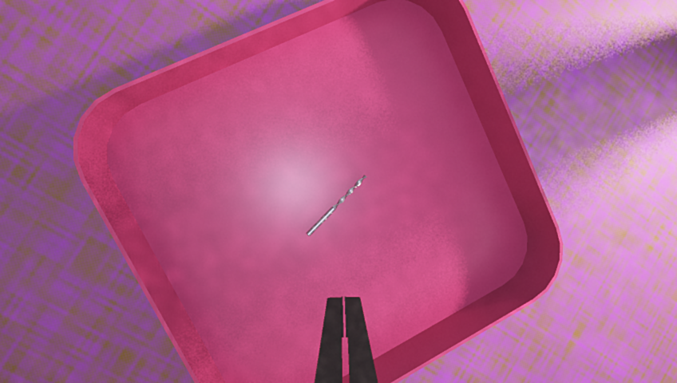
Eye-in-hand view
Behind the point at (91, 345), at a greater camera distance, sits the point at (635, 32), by 60 mm.
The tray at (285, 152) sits 261 mm from the camera.
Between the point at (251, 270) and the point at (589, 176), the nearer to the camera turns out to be the point at (251, 270).
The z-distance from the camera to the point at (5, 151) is 235 mm.
